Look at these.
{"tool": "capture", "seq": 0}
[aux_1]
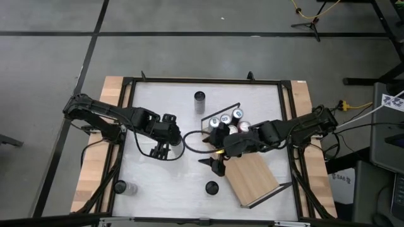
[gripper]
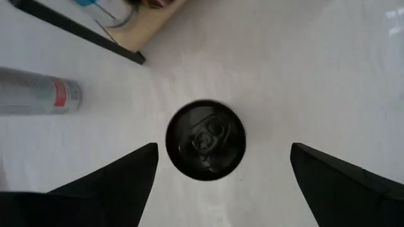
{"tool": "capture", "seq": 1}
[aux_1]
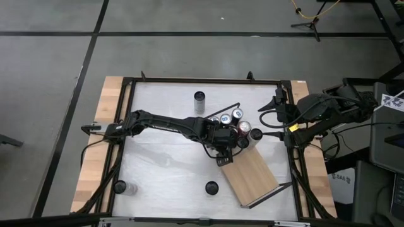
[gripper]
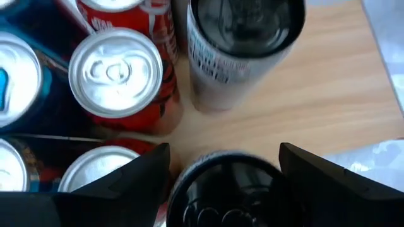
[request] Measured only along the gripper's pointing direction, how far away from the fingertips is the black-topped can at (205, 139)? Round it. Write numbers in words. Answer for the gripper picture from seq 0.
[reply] two centimetres
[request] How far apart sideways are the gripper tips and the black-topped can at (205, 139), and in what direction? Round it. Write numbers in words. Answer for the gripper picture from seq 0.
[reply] left one centimetre
